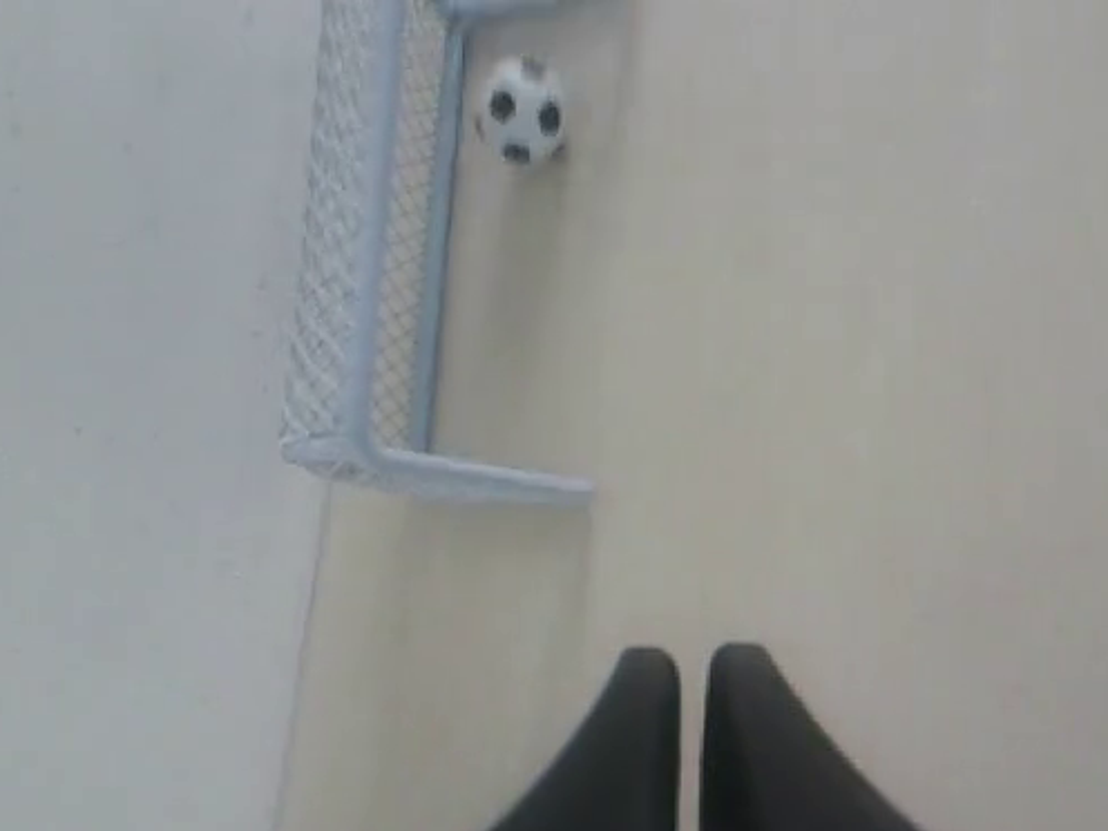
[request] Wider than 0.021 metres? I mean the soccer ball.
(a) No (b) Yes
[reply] b
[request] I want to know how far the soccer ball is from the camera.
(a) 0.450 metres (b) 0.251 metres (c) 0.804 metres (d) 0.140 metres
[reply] a
